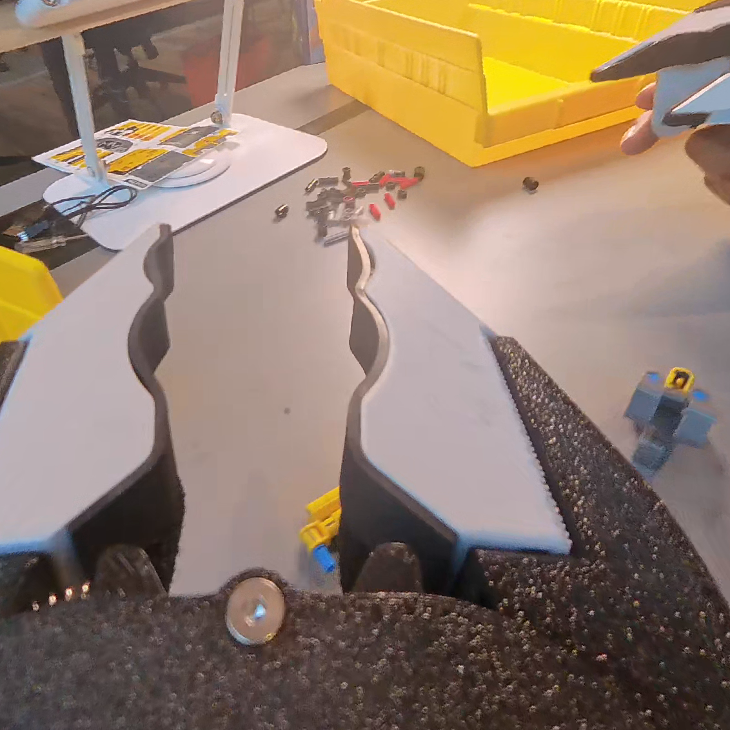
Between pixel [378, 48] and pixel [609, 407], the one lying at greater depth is pixel [378, 48].
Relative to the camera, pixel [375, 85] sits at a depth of 0.48m.
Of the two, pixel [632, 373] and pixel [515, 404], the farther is pixel [632, 373].
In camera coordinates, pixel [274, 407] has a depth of 0.26m.
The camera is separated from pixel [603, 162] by 0.42m.
